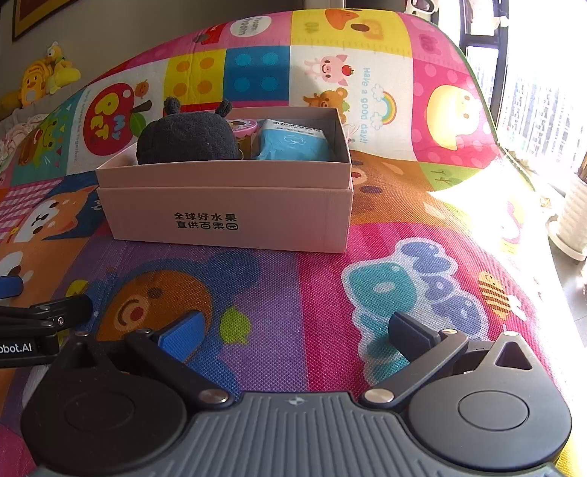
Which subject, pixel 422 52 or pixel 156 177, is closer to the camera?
pixel 156 177

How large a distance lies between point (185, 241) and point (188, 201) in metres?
0.037

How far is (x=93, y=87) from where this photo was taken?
36.9cm

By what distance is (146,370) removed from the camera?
0.069m

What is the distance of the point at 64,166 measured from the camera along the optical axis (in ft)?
1.208

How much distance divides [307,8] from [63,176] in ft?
2.080

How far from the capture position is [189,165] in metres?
0.170

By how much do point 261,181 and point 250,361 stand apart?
0.348ft

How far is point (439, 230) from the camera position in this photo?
0.226 meters

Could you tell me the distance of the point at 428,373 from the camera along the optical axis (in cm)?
6.3

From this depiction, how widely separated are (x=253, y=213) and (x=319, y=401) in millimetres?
145

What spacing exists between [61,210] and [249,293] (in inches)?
11.82

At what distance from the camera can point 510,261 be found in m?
0.238

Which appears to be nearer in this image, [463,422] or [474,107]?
[463,422]

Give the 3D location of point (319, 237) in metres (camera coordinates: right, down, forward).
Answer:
(0.018, -0.001, 0.193)

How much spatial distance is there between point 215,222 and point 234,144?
0.227 ft

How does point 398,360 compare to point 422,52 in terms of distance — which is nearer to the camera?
point 398,360

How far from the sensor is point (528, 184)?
372mm

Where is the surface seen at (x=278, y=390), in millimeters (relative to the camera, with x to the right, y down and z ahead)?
(-8, 73, 121)

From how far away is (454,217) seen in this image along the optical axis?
0.910 ft

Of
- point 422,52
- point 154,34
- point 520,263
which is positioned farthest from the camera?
point 154,34

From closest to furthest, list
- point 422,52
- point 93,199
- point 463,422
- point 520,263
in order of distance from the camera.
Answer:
1. point 463,422
2. point 520,263
3. point 93,199
4. point 422,52

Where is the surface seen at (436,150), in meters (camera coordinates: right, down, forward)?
(0.237, -0.147, 0.407)
